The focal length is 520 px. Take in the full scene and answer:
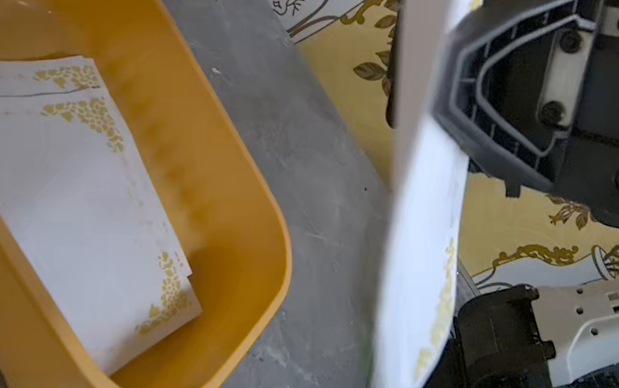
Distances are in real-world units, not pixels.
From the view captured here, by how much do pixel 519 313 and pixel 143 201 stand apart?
30.7cm

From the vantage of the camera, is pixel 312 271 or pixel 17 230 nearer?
pixel 17 230

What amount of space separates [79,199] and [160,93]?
83 millimetres

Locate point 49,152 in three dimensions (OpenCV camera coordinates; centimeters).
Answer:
(-13.6, -2.3, 30.1)

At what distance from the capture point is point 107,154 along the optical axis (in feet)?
1.075

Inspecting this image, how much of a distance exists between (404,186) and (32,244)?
25.1cm

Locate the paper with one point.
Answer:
(424,239)

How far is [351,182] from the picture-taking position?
1.996ft

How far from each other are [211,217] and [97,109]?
94mm

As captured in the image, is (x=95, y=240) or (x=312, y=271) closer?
(x=95, y=240)

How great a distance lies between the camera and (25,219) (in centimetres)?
27.8

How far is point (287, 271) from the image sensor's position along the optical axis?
1.094 ft

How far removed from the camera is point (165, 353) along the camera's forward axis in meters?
0.304

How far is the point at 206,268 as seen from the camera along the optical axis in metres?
0.360

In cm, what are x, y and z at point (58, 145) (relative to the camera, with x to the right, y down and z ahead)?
(-13.4, -2.7, 30.7)

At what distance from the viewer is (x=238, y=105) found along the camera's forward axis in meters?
0.483

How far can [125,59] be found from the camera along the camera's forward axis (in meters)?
0.351

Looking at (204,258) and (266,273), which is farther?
(204,258)
